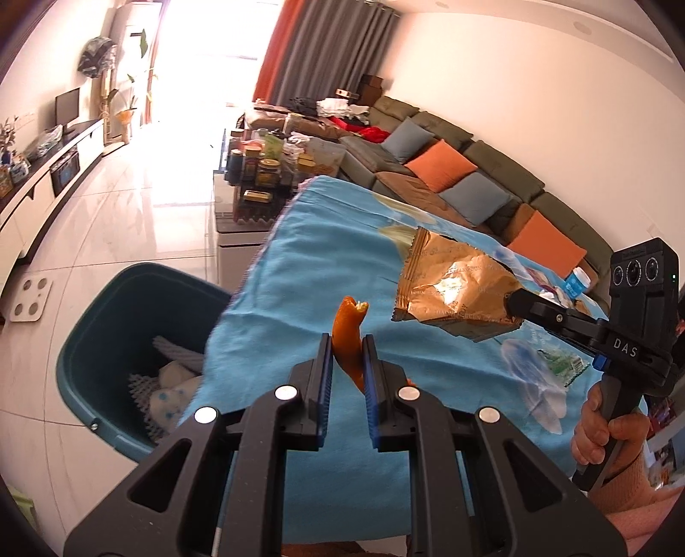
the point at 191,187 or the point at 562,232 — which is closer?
the point at 562,232

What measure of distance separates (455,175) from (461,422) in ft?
6.177

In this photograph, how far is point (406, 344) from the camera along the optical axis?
0.711 feet

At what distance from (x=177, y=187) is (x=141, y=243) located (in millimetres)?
644

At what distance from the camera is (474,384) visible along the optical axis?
0.675 feet

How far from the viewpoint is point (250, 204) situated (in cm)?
88.6

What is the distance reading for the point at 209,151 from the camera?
2079 millimetres

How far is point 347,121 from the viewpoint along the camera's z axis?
2.359 metres

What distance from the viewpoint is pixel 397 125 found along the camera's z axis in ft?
7.235

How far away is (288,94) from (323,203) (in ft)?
10.897

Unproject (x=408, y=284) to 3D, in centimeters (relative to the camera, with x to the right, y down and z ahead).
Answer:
(4.6, 0.7, 19.0)

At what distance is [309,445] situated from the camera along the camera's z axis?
0.065 meters

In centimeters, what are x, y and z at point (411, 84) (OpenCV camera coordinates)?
(74.8, -218.0, 236.2)

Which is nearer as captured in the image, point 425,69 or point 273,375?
point 273,375

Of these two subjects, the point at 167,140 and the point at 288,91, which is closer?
the point at 167,140

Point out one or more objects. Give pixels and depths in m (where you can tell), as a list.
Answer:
- peel (349, 338): 0.111 m
- blue cloth (299, 274): 0.234 m
- bin (107, 309)

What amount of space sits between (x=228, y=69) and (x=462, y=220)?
10.769 feet

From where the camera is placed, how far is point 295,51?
2.306 metres
